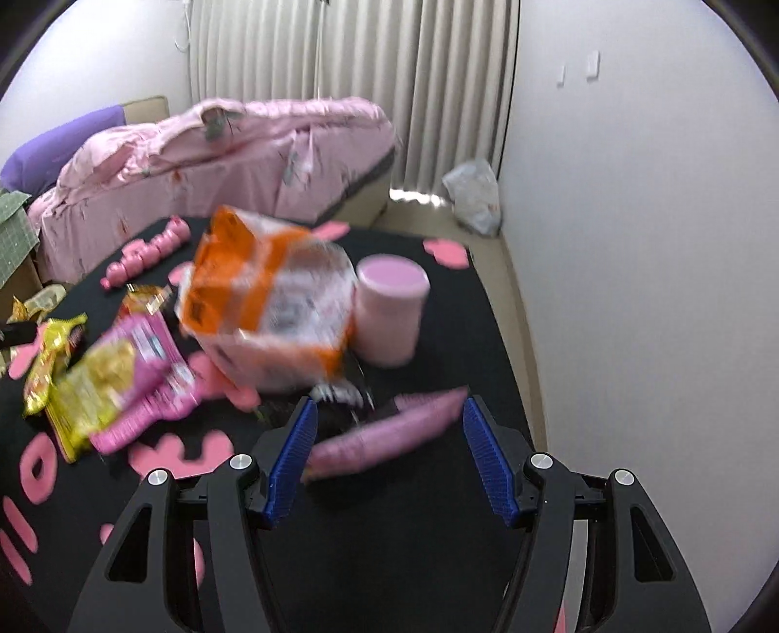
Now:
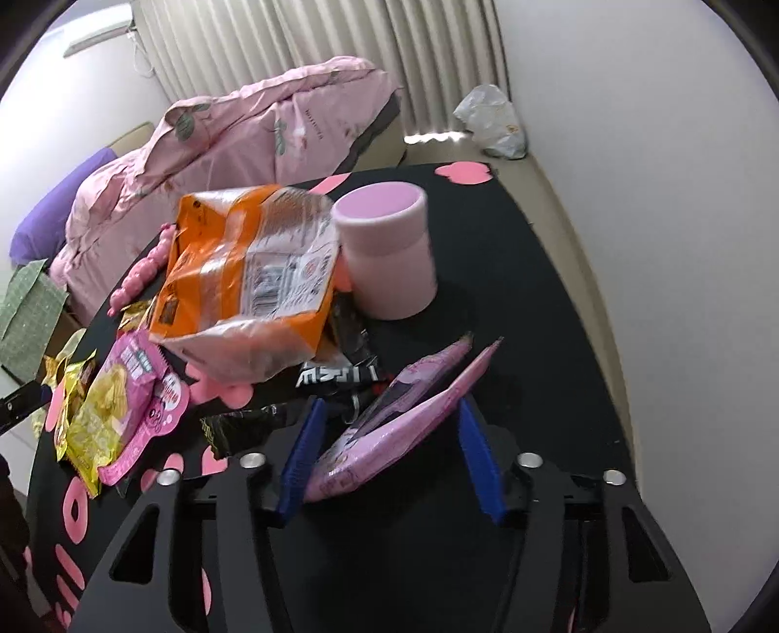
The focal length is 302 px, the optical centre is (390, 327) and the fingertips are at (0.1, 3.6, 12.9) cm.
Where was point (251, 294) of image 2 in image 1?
[273, 316]
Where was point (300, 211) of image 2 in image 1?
[321, 258]
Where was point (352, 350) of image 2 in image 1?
[356, 383]
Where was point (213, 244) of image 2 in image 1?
[240, 261]
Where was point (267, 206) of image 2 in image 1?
[292, 244]
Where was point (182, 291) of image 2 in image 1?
[207, 294]
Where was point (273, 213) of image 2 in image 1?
[297, 252]
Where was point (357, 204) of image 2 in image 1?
[376, 271]
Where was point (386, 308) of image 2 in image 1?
[377, 357]
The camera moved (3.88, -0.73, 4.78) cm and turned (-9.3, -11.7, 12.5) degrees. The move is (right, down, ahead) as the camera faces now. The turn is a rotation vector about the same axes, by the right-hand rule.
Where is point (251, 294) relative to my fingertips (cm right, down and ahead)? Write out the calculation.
Match in image 1: (273, 316)
Lens distortion: small
Without the rotation = (273, 316) rotated by (9.3, 11.7, -12.5) degrees = (333, 287)
Shift in x = 333 − 251 = 82 px
Pixels from centre = 333 − 390 = -57 px
Depth = (focal length × move right − pixels from centre × move ahead) ÷ shift = (302 × 3.88 − (-57) × 4.78) ÷ 82 = (1171.76 − (-272.46)) ÷ 82 = 1444.22 ÷ 82 = 17.6 cm
Right of the camera ≈ -8.8 cm
Down from the camera ≈ -2.1 cm
From the fingertips = (right, down, depth) − fingertips = (-8.8, -2.1, 17.6) − (0.1, 3.6, 12.9) = (-8.9, -5.7, 4.7) cm
Between the fingers? no
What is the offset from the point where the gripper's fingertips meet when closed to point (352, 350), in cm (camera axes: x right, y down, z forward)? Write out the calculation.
Match in image 1: (356, 383)
Lens distortion: small
Without the rotation = (356, 383) rotated by (9.3, 11.7, -12.5) degrees = (425, 333)
Shift in x = 425 − 352 = 73 px
Pixels from centre = 425 − 390 = 35 px
Depth = (focal length × move right − pixels from centre × move ahead) ÷ shift = (302 × 3.88 − 35 × 4.78) ÷ 73 = (1171.76 − 167.3) ÷ 73 = 1004.46 ÷ 73 = 13.8 cm
Right of the camera = (x − centre x) × depth ÷ focal length = (352 − 390) × 13.8 ÷ 302 = -1.7 cm
Down from the camera = (y − centre y) × depth ÷ focal length = (350 − 327) × 13.8 ÷ 302 = 1.1 cm
From the fingertips = (right, down, depth) − fingertips = (-1.7, 1.1, 13.8) − (0.1, 3.6, 12.9) = (-1.8, -2.5, 0.9) cm
Between the fingers? no
